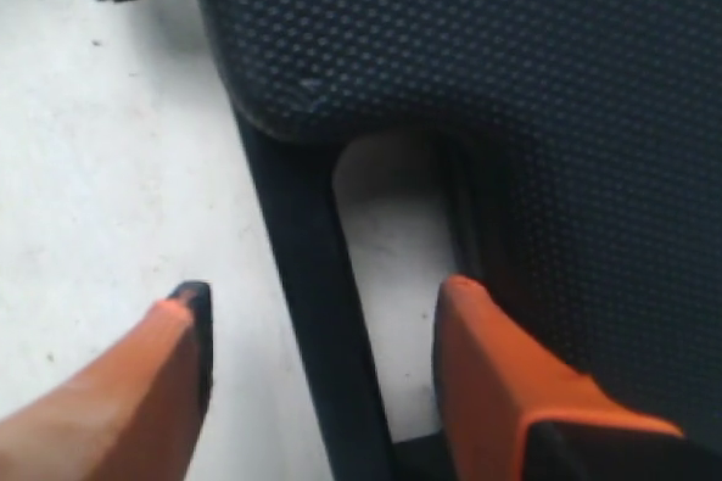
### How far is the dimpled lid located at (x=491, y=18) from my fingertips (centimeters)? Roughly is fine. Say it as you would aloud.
seven centimetres

